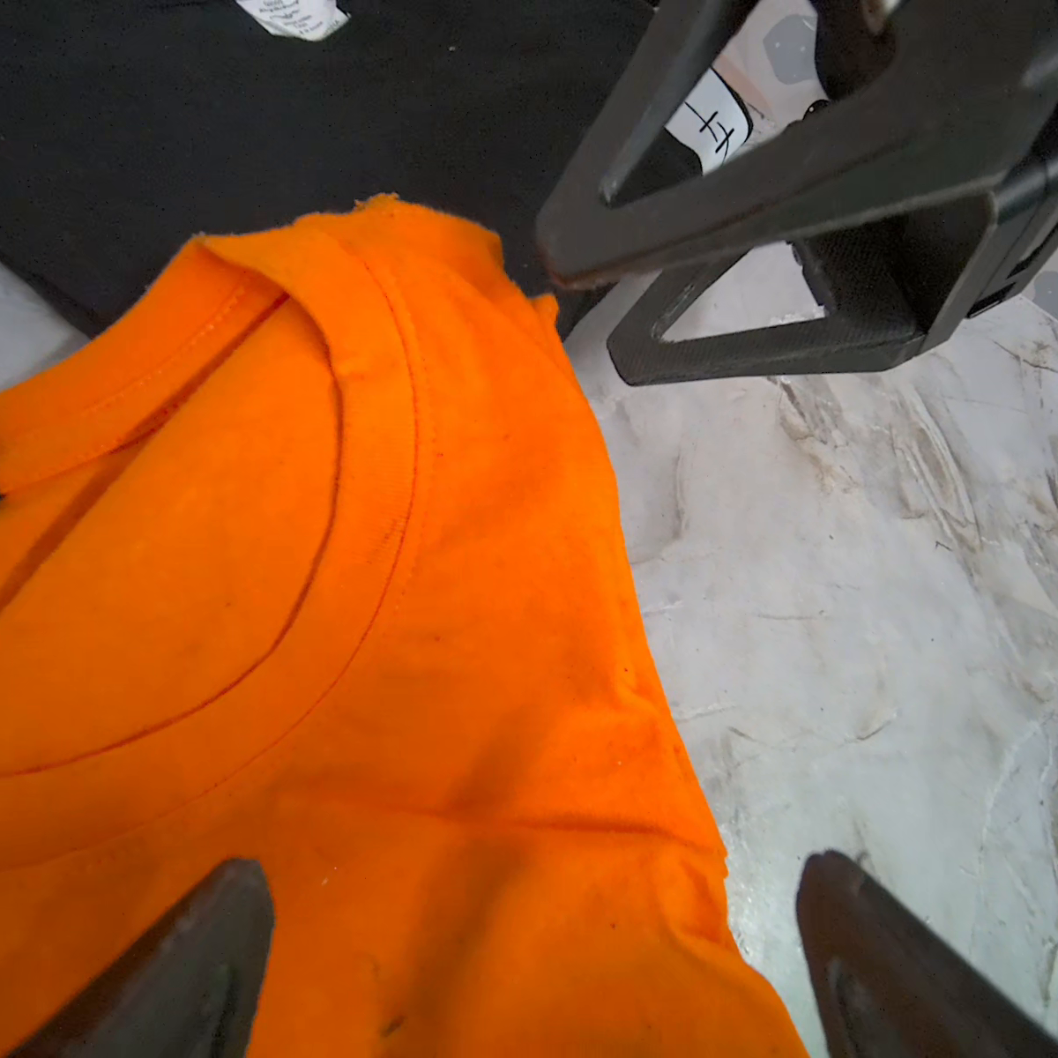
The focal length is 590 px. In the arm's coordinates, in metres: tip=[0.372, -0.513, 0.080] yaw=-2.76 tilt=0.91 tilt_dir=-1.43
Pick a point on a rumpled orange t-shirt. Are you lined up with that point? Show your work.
Rumpled orange t-shirt: pixel (252, 642)
Going straight down, the gripper lands at: (497, 865)
Error right in the image ≈ -0.054 m
Error up in the image ≈ 0.040 m
Image right, in the arm's axes = (cos(yaw), sin(yaw)) = (cos(-2.76), sin(-2.76)) = (-0.928, -0.372)
Image up, in the arm's axes = (-sin(yaw), cos(yaw)) = (0.372, -0.928)
Move = error right * image right + error up * image up = -0.054 * (-0.928, -0.372) + 0.040 * (0.372, -0.928) = (0.065, -0.017) m
Goal = tip + move = (0.372, -0.513) + (0.065, -0.017) = (0.437, -0.530) m
Distance to move = sqrt(0.065^2 + (-0.017)^2) = 0.067 m
Lined up (within 0.02 m)? 0.067 >= 0.02, so no
